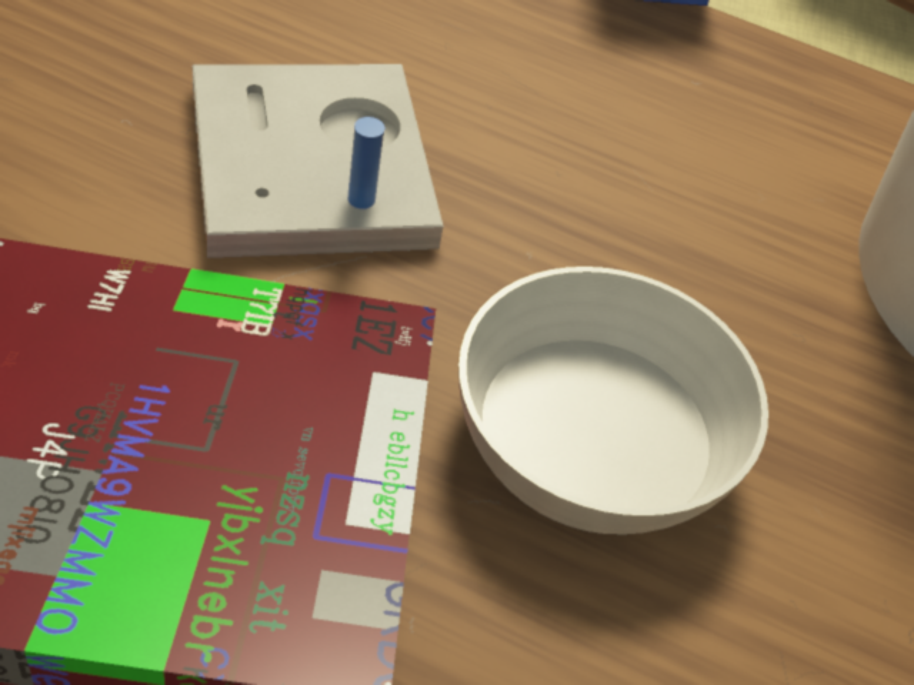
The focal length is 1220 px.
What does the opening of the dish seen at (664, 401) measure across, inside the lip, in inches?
Roughly 2.9 in.
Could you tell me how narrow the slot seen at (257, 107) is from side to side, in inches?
Roughly 0.2 in.
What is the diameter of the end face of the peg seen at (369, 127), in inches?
Roughly 0.3 in.
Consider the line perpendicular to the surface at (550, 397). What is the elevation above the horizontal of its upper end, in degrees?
Roughly 90°.
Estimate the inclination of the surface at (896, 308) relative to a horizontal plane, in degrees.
Roughly 86°.
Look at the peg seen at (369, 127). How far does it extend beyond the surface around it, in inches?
Roughly 1.1 in.
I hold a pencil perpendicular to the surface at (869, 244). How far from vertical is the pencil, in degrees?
Roughly 86°.
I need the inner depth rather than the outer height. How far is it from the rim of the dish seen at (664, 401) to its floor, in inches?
Roughly 0.8 in.
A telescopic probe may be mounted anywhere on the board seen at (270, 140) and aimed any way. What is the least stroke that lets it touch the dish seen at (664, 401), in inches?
Roughly 1.5 in.
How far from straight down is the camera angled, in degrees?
Roughly 41°.
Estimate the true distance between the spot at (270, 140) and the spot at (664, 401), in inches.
Roughly 5.4 in.
